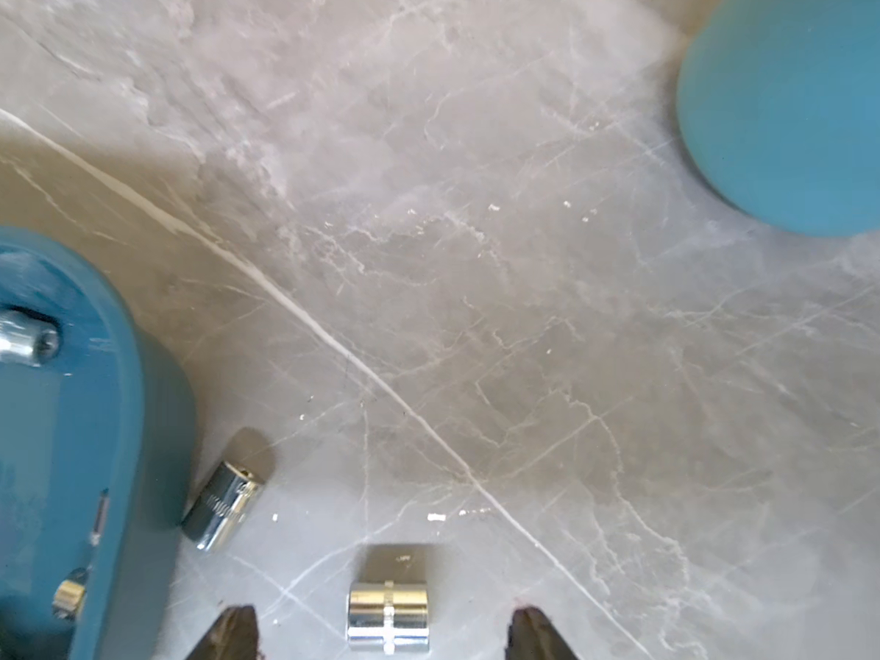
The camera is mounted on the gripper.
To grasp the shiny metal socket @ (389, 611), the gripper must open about 2.6 cm.
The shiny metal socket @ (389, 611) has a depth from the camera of 15.9 cm.
